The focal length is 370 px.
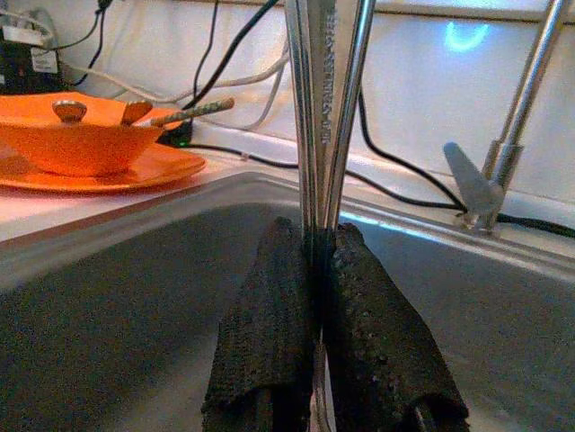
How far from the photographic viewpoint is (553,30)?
0.951 ft

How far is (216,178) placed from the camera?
0.405m

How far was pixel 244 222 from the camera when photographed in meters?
0.362

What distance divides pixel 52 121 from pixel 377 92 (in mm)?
326

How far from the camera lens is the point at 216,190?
14.70 inches

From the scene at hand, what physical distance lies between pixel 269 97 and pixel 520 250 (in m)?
0.330

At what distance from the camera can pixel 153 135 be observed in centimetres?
33.6

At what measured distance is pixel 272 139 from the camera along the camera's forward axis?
1.610 ft

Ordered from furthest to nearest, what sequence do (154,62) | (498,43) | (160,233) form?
(154,62) → (498,43) → (160,233)

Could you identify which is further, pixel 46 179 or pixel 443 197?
pixel 443 197

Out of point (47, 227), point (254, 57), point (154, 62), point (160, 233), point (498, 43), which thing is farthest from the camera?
point (154, 62)

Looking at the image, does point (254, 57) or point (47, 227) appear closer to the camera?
point (47, 227)

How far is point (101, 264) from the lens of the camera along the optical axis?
244 millimetres

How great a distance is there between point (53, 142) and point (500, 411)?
18.21 inches

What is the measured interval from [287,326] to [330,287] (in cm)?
2.0

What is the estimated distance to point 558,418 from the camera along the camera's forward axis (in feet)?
1.020

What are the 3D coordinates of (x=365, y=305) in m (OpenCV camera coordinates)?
(0.015, 0.018, 0.067)

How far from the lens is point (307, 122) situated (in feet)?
0.266

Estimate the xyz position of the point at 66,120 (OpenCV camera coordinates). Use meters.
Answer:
(-0.168, -0.069, 0.275)

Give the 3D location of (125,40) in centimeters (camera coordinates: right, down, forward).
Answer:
(-25.4, -26.9, 56.9)

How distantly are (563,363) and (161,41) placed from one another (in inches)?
24.08

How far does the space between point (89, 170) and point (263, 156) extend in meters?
0.219

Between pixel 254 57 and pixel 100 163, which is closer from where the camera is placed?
pixel 100 163
